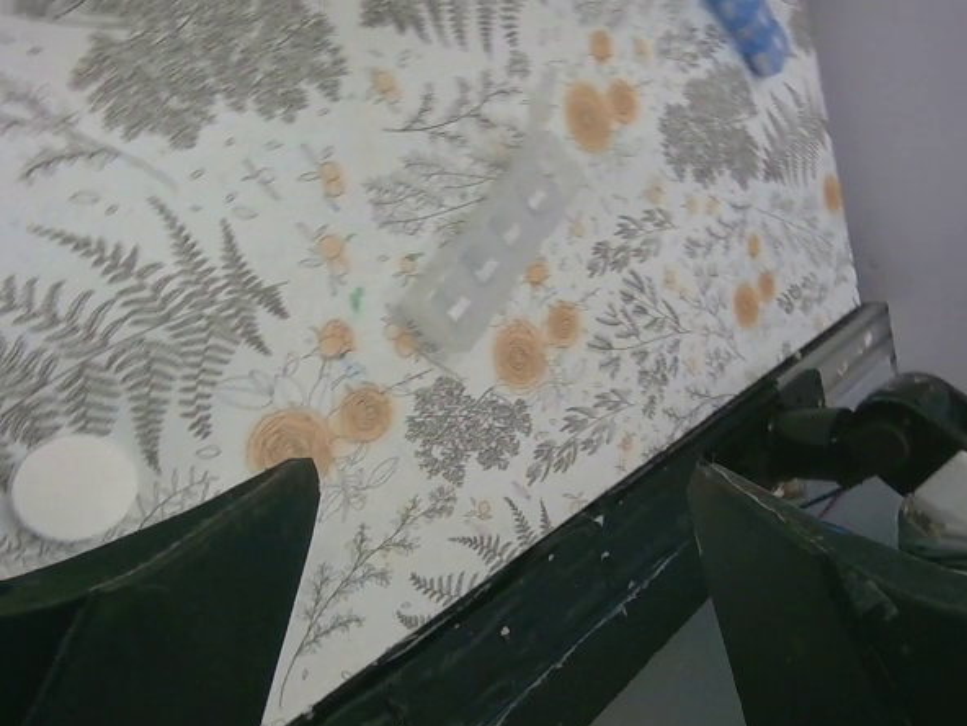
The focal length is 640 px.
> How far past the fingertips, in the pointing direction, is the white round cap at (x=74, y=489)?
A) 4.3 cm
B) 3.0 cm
A
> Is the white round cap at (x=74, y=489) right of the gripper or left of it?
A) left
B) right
A
